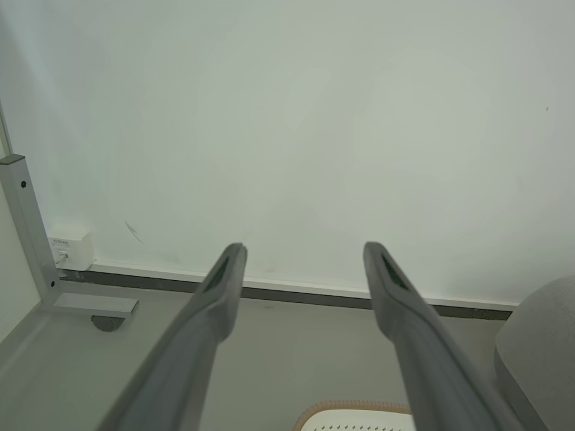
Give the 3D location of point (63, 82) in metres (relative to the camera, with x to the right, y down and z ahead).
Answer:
(-0.424, -0.253, 0.556)

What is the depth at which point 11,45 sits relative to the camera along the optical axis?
526 mm

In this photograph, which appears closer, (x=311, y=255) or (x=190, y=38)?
(x=190, y=38)

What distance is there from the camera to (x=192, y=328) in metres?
0.075

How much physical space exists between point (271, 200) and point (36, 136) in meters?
0.501

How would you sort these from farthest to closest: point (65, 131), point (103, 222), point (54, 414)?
1. point (103, 222)
2. point (65, 131)
3. point (54, 414)

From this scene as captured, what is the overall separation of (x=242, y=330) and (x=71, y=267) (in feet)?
1.434

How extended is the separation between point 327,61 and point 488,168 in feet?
1.405

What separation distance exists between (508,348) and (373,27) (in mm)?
694

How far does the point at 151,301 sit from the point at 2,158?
0.428m

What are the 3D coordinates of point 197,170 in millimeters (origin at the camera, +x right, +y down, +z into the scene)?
(-192, -96, 638)

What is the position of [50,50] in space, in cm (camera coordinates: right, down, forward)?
(-43.2, -30.1, 53.2)

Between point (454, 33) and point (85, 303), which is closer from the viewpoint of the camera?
point (454, 33)

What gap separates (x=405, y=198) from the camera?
670mm

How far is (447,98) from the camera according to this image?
0.573m

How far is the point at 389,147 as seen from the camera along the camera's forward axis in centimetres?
61.7

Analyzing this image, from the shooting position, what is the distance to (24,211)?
50.9 cm

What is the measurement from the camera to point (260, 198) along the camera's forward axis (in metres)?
0.667

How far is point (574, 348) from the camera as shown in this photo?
43.8 cm

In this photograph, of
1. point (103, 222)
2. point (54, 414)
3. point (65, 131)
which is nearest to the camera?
point (54, 414)

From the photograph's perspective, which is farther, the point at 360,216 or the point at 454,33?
the point at 360,216

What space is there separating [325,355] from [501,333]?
0.397 m

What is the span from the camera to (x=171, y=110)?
0.582 metres
